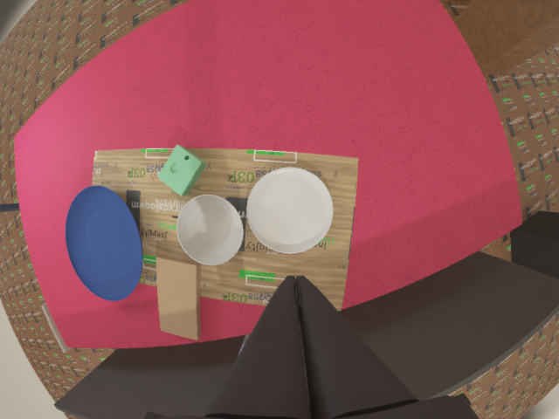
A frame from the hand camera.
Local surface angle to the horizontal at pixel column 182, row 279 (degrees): 0°
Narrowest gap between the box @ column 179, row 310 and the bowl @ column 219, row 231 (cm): 2.1 cm
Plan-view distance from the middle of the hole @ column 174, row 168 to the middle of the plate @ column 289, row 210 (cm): 23.5 cm
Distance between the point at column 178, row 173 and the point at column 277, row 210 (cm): 20.3 cm
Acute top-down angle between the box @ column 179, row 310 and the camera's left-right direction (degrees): 84°
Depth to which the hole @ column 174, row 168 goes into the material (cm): 0.4 cm
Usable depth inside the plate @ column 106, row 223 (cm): 3.3 cm
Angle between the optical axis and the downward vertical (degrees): 5°
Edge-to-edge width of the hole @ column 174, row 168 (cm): 2.0 cm
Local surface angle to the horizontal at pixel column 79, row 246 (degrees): 23°
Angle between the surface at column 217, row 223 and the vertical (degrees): 90°
